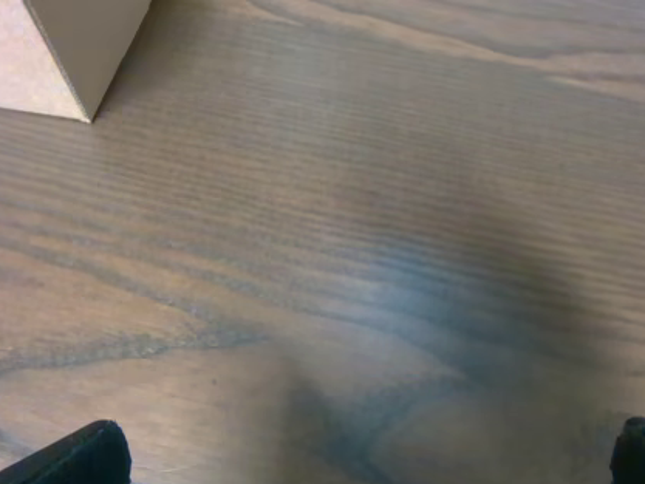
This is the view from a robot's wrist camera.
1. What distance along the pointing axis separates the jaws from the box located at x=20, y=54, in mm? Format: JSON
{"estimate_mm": 151}
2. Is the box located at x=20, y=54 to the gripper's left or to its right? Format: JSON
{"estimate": "left"}
